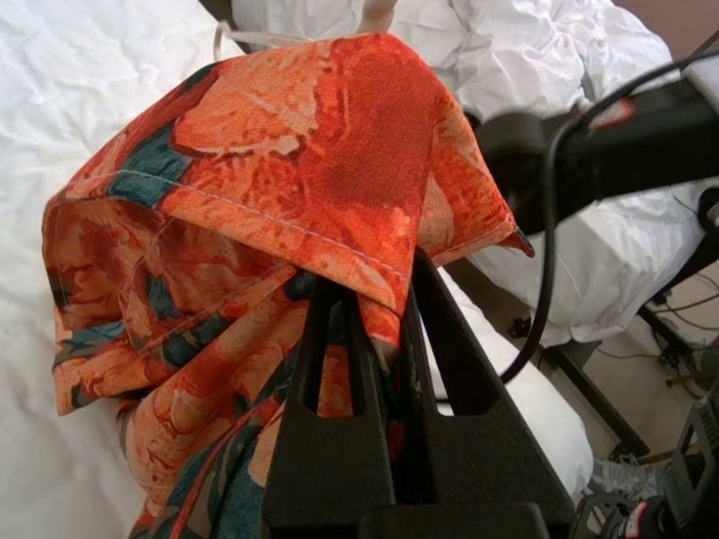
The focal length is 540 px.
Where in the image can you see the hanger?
(260, 36)

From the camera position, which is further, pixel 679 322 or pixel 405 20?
pixel 679 322

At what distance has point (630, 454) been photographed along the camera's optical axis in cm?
140.9

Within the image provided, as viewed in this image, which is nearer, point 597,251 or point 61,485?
point 61,485

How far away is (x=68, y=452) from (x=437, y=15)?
1.08 metres

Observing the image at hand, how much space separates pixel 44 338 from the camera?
0.43 meters

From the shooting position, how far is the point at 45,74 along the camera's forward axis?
581mm

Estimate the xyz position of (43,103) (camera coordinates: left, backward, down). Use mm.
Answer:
(344, -557, -181)

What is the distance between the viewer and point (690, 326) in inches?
69.59

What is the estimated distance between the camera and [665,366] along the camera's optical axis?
171.6 centimetres

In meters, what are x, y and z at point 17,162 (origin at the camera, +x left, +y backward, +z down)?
(0.338, -0.504, -0.106)

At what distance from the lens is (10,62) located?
0.56 m

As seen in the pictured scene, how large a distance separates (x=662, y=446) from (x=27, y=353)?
1.60 meters

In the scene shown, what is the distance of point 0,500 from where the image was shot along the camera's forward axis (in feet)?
1.15

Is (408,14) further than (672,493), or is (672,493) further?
(408,14)

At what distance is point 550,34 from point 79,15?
909 millimetres

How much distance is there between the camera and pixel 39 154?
52.0cm

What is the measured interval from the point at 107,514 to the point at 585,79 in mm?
1231
